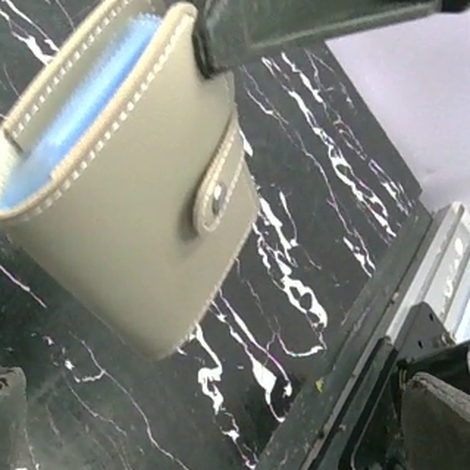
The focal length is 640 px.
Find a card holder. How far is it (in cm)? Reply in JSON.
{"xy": [115, 176], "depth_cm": 15.4}
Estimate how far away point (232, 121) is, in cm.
18.6
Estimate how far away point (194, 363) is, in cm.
32.8
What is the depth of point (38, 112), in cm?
15.6
